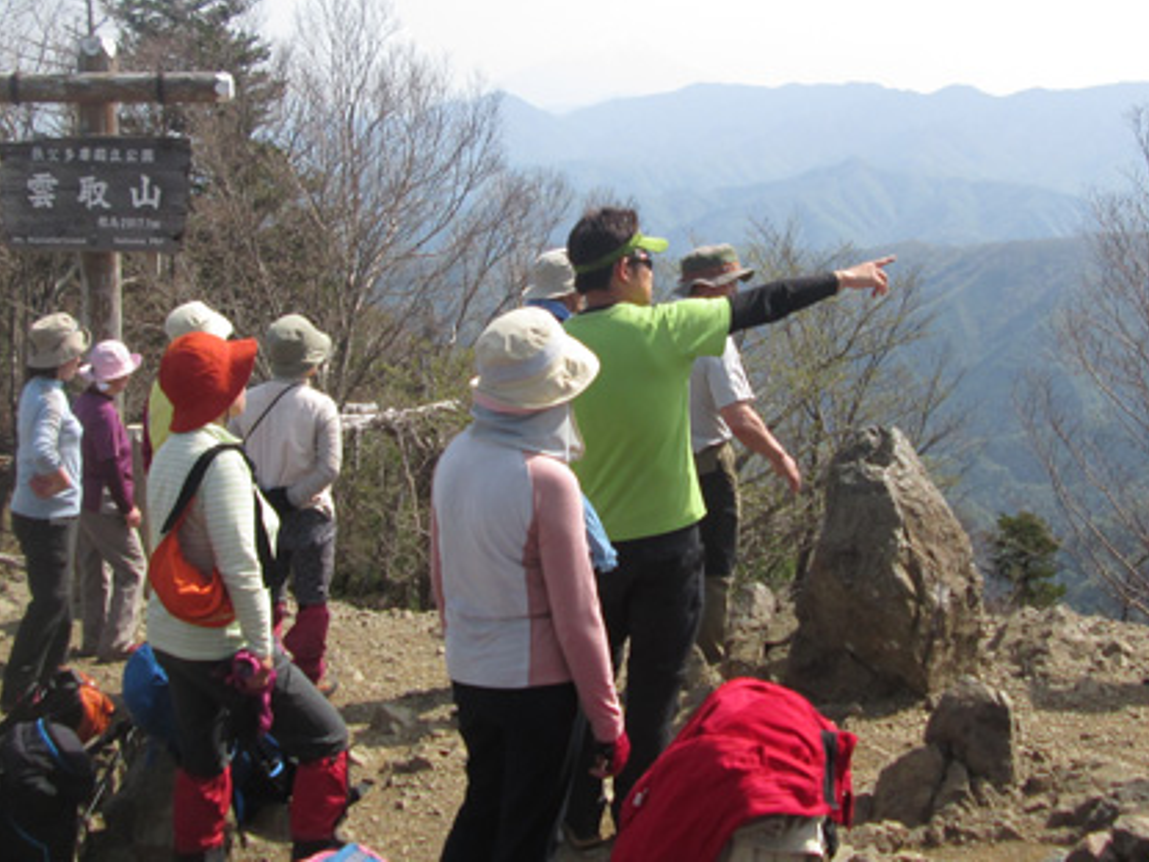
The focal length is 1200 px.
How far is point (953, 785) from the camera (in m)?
4.35
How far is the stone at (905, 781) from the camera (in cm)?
442.2
